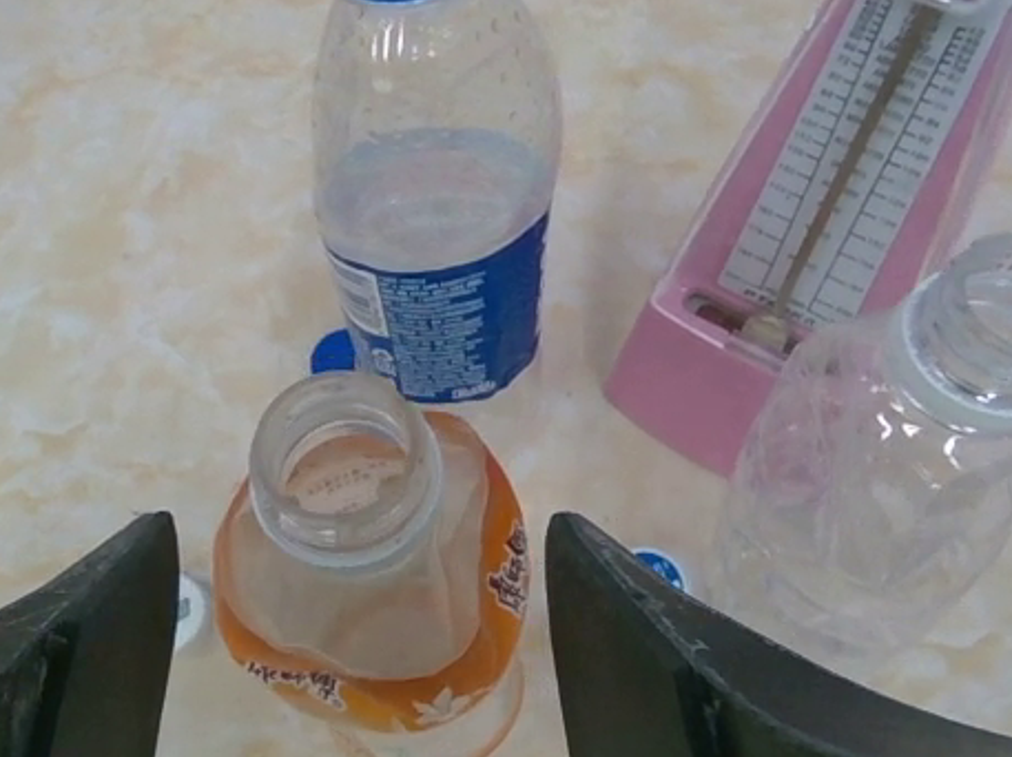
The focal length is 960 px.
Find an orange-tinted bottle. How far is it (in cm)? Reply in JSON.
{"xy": [370, 558], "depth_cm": 16.0}
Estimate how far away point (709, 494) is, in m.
0.360
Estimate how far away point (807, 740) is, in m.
0.068
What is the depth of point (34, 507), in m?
0.387
